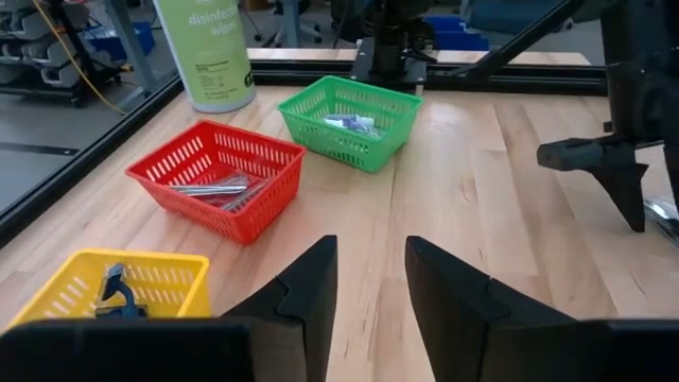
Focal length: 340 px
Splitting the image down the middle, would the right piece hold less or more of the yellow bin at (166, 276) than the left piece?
less

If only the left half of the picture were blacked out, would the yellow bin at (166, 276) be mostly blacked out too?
yes

